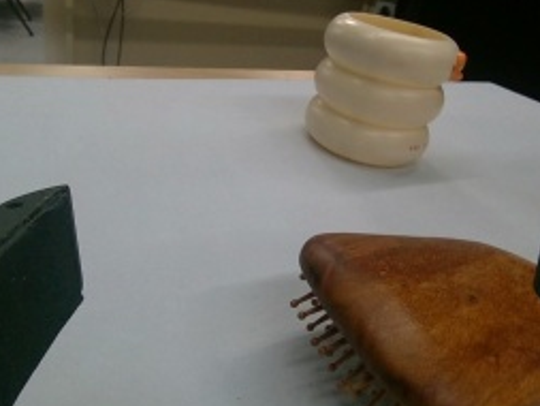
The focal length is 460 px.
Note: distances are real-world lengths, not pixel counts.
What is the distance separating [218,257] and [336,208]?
99mm

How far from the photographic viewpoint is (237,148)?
0.35 m

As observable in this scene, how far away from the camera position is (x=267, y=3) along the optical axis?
5.320ft

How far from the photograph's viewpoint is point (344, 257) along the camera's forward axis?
0.541 ft

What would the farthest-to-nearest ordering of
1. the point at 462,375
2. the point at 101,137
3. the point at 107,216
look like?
the point at 101,137 > the point at 107,216 > the point at 462,375

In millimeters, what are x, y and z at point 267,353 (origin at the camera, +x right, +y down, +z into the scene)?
(-1, 61, 188)

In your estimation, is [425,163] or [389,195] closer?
[389,195]

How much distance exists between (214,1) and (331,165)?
139.1 cm

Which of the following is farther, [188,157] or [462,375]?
[188,157]

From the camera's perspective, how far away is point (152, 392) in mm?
162

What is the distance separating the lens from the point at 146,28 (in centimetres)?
152.2

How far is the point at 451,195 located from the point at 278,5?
57.83 inches

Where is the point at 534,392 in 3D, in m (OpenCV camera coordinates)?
(0.078, 0.056, 0.138)

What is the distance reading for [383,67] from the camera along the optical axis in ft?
1.06

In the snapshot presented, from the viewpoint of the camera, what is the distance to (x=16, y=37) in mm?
2791

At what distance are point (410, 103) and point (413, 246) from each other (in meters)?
0.18

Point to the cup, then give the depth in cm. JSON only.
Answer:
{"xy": [383, 88], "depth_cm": 33.2}

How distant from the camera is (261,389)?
0.17 metres
